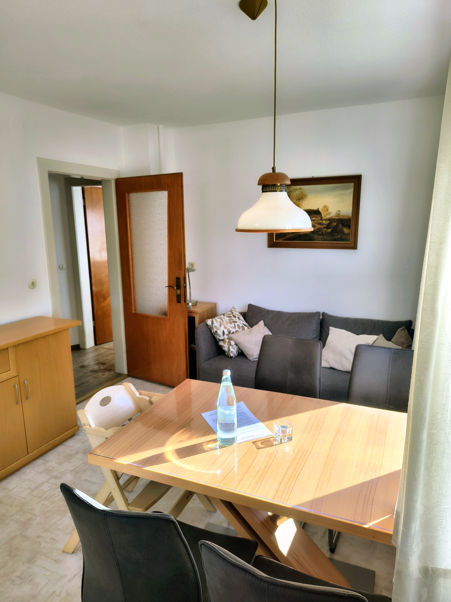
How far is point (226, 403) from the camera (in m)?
1.482
